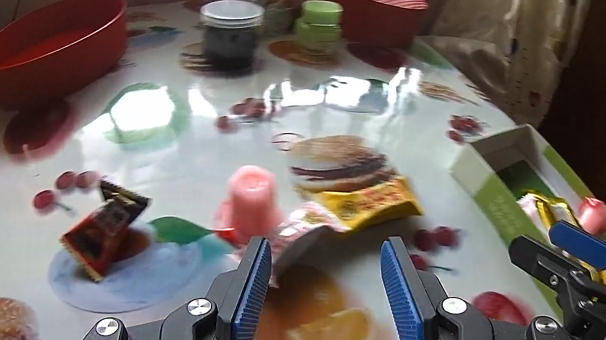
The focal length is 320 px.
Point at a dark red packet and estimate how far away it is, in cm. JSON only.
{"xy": [102, 231], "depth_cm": 16.2}
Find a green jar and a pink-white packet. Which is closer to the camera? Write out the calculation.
Green jar: pixel (320, 31), depth: about 37.9 cm
Pink-white packet: pixel (307, 239), depth: about 19.5 cm
Comparison: 19.5 < 37.9
Closer to the camera: pink-white packet
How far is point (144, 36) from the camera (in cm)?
36.2
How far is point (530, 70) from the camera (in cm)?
63.2
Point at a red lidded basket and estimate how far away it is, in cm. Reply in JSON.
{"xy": [372, 6], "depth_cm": 42.3}
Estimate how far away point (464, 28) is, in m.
0.732
